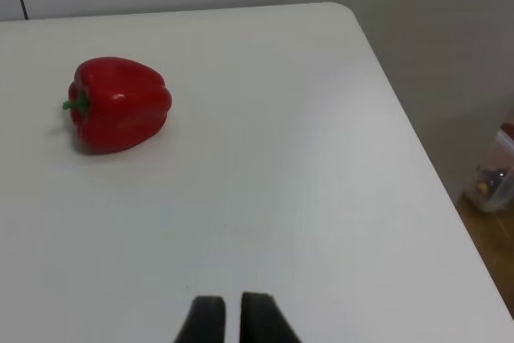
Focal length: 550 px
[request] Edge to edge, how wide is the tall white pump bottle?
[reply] Not in frame
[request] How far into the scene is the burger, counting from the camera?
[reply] No burger in this image
